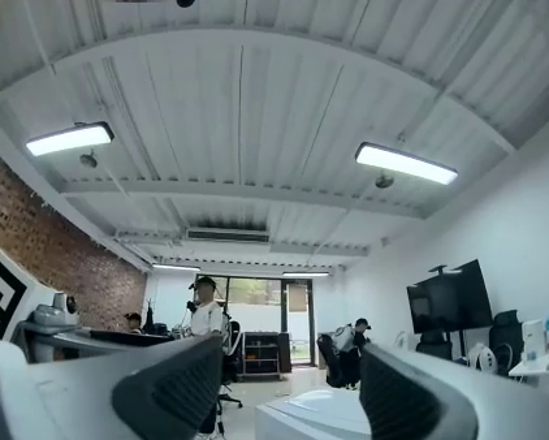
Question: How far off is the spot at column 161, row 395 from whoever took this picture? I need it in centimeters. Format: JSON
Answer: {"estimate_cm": 4}

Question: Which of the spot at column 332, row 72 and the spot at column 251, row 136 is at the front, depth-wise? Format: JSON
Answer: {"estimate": "spot at column 332, row 72"}

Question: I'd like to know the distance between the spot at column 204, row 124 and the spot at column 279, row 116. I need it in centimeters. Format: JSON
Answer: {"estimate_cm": 85}

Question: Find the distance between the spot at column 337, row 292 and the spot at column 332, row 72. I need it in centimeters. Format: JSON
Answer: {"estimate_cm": 472}

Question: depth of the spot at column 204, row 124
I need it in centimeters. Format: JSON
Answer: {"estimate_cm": 215}

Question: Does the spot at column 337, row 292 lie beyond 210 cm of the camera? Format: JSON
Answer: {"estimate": true}

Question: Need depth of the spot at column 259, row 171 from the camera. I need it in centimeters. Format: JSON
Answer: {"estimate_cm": 274}

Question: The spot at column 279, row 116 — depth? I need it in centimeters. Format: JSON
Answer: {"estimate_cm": 205}

